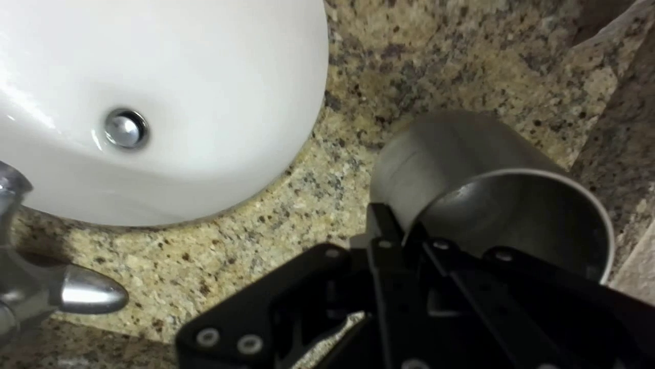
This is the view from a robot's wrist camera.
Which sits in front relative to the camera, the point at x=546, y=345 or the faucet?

The point at x=546, y=345.

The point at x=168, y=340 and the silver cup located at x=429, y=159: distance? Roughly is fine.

361 millimeters.

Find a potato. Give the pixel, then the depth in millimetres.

The camera can't see the potato from here.

